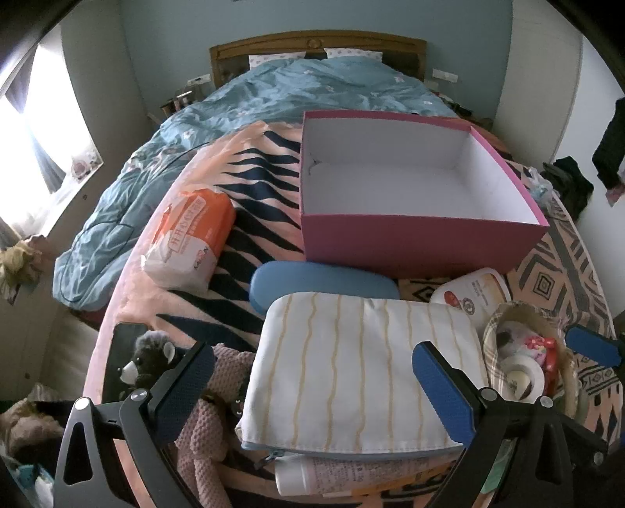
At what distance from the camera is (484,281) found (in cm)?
22.6

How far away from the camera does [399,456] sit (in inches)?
4.75

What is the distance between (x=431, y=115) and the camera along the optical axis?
81.4cm

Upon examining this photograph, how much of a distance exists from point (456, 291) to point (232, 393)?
23.3 cm

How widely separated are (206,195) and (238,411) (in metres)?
0.260

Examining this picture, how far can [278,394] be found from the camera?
14.3 centimetres

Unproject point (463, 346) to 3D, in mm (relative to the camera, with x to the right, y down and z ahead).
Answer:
(125, 59, 167)

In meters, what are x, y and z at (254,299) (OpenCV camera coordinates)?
(-0.056, 0.022, 0.217)

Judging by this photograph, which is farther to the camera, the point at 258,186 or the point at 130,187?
the point at 130,187

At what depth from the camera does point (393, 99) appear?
3.376 feet

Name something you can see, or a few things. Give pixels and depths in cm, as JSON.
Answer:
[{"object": "empty pink box", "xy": [422, 242], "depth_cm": 21.2}, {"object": "striped pouch", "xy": [363, 375], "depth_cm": 15.6}]

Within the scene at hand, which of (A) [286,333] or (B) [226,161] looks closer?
(A) [286,333]

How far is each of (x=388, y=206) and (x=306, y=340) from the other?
236 mm

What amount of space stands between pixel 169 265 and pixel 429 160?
442mm

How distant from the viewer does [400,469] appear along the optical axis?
0.395 feet

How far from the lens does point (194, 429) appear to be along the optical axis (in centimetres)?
14.5

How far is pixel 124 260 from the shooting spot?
0.477 metres

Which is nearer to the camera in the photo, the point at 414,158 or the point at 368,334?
the point at 368,334
